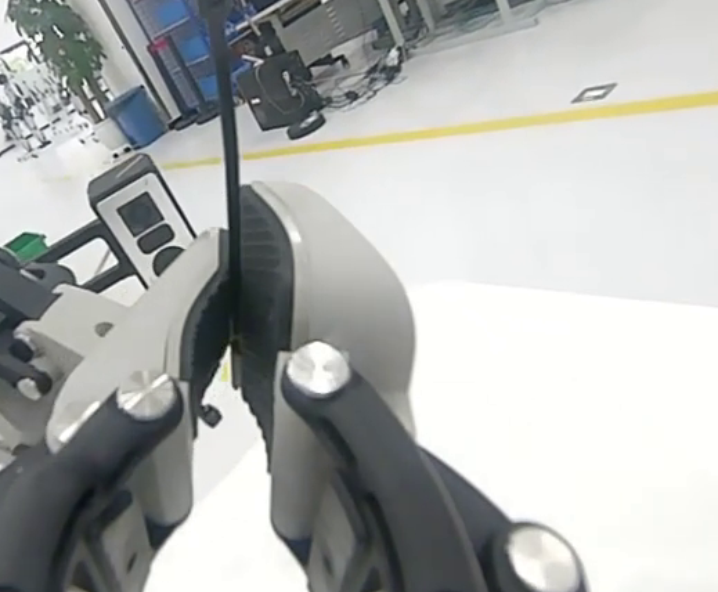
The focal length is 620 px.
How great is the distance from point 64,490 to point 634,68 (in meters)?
2.797

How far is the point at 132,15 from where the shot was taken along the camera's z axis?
410.5 centimetres

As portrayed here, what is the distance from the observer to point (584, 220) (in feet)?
6.054

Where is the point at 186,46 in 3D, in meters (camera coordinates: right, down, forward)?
(-1.344, -1.938, 4.408)

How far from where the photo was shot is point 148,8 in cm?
413.7

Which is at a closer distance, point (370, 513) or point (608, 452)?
point (370, 513)

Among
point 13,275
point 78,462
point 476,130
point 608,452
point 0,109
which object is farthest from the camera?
point 0,109

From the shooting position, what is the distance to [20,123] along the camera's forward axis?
5.142 m

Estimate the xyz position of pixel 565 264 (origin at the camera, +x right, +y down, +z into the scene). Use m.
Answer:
(0.497, -0.095, 1.711)

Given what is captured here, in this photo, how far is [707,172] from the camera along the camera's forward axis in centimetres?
180.6

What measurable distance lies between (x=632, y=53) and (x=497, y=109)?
0.533m

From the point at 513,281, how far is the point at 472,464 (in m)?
1.378

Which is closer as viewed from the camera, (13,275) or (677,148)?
(13,275)

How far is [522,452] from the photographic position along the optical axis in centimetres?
39.7

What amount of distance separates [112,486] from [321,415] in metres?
0.028

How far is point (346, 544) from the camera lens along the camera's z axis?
83 mm

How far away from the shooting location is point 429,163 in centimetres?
259.3
